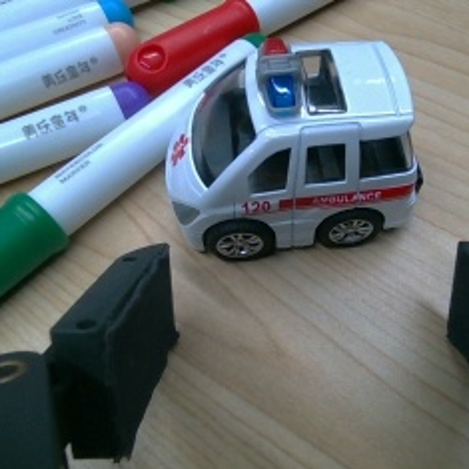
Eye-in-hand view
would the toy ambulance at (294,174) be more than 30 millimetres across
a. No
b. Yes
b. Yes
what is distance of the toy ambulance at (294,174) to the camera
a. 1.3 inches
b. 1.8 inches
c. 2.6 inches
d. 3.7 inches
d. 3.7 inches
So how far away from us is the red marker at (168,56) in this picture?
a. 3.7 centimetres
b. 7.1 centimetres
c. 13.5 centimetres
c. 13.5 centimetres
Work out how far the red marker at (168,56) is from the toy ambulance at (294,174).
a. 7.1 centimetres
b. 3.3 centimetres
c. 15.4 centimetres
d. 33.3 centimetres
a. 7.1 centimetres
